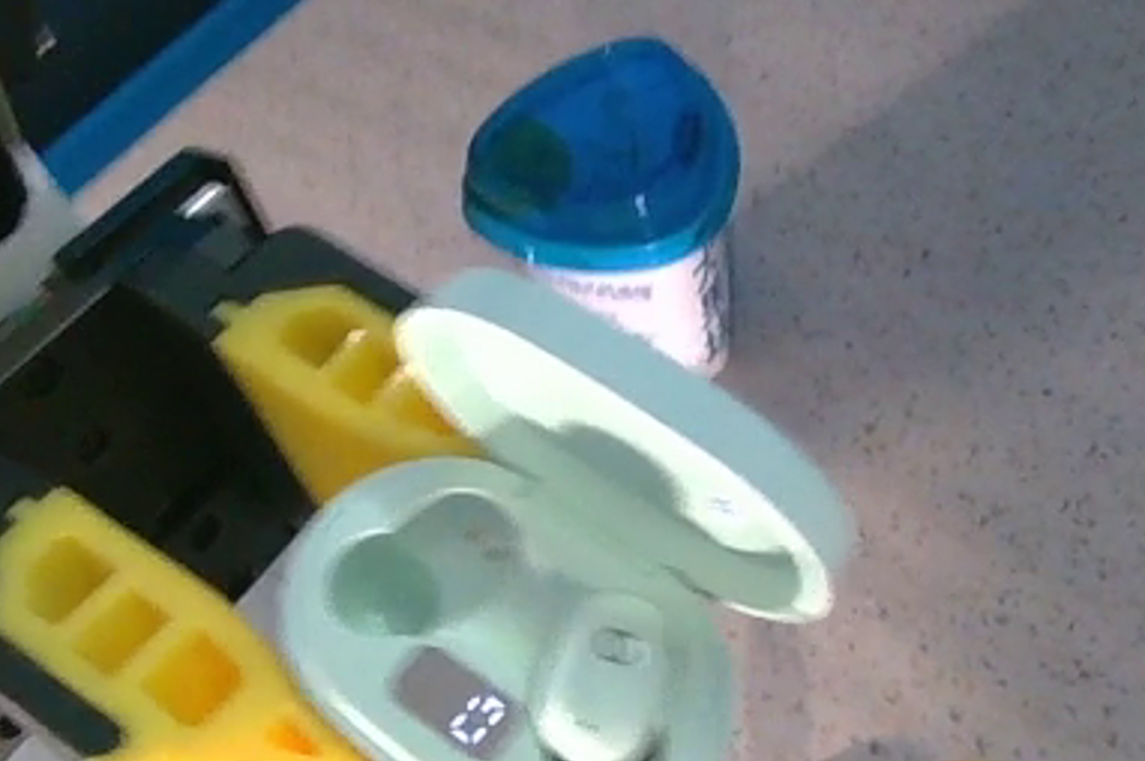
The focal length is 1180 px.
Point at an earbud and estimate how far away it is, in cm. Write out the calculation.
Location: (597, 705)
Opposite edges: (542, 661), (667, 703)
Size in pixels = sqrt((667 - 542)^2 + (703 - 661)^2) = 132 px
Real size: about 1.5 cm
Distance from the camera = focal length * real size / size in pixels = 1180 * 1.5 / 132 = 13.4 cm
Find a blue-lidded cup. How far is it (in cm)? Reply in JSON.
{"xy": [603, 169], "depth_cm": 40.4}
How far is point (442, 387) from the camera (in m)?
0.155
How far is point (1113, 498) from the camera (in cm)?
38.6
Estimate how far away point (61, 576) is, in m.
0.156
